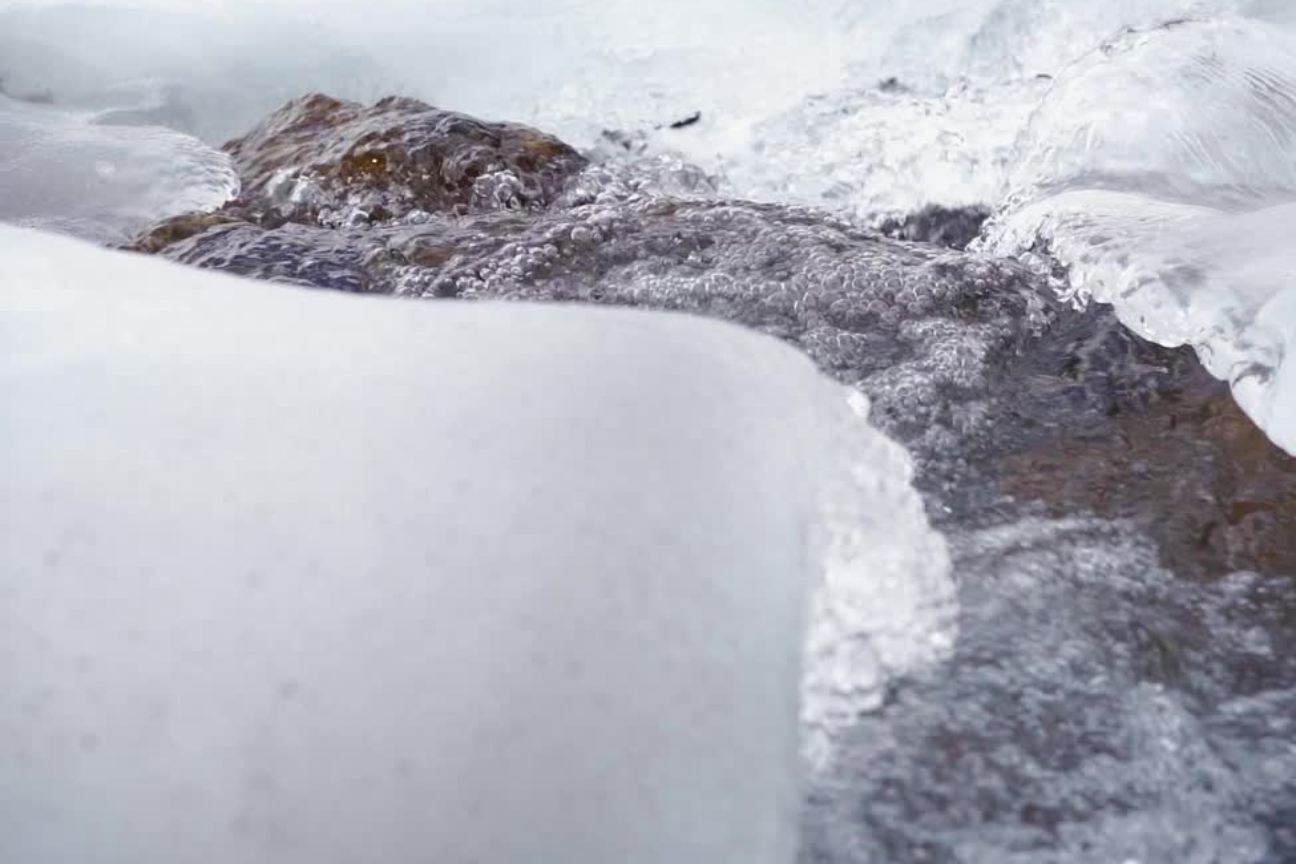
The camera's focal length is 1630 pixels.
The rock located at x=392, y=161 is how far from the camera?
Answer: The rock located at x=392, y=161 appears at a camera distance of 1.47 m.
